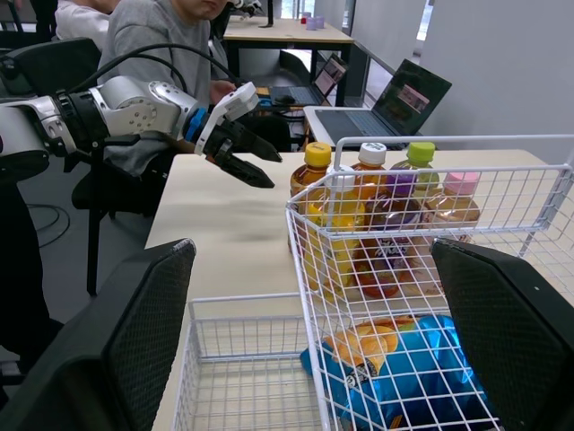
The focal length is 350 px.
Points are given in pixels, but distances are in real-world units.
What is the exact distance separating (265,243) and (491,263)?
45.5cm

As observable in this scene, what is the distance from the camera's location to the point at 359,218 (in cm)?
36.0

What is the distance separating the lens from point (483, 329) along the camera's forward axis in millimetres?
77

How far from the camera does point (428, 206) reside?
36.3 cm

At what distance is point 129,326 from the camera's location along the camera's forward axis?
61mm

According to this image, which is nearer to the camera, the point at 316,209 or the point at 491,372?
the point at 491,372

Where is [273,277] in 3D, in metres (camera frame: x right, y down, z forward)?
(-0.014, 0.081, 0.469)

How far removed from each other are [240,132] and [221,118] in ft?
0.105

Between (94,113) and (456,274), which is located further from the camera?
(94,113)

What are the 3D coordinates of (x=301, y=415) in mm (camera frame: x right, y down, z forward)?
(17, 189, 333)

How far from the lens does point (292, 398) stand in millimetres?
347

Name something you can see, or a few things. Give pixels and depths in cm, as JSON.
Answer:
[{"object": "bottles", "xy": [360, 206], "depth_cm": 35.5}, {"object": "person", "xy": [160, 36], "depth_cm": 87.9}]

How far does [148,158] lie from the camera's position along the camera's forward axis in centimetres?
107.0

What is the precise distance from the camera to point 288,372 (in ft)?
1.210

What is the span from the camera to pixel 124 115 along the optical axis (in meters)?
0.411

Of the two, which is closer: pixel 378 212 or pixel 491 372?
pixel 491 372

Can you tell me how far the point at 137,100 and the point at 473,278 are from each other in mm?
422
